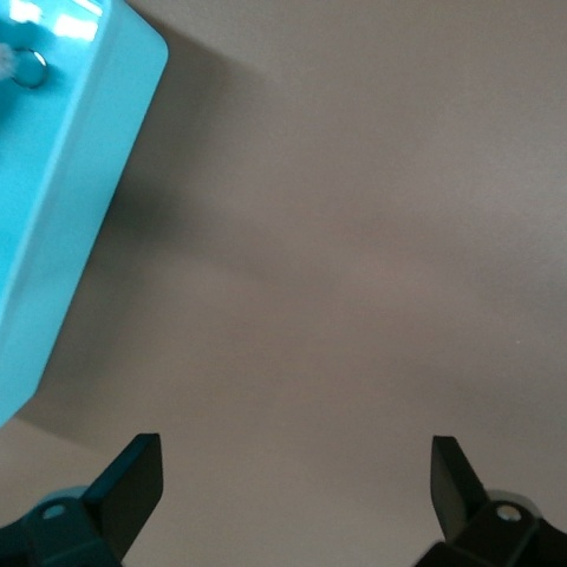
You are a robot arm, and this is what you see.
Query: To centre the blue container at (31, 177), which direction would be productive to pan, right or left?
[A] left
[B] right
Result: [A]
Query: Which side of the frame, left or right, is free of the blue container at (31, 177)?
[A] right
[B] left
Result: [A]
